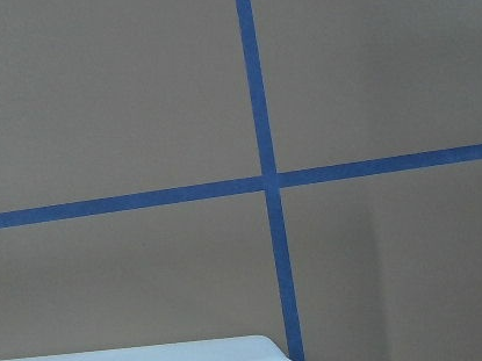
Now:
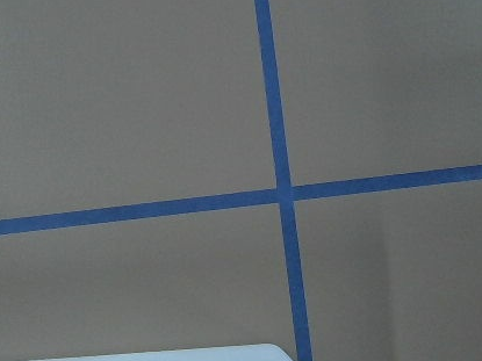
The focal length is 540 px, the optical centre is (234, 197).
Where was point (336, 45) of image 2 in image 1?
[319, 28]
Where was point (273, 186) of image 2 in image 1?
[258, 173]
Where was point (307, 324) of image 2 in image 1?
[297, 314]
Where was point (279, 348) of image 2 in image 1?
[269, 340]
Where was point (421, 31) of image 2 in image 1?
[405, 11]
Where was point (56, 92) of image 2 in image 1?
[33, 83]
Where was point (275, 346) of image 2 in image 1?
[266, 337]
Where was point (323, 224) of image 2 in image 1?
[311, 211]
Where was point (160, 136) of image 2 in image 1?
[142, 125]
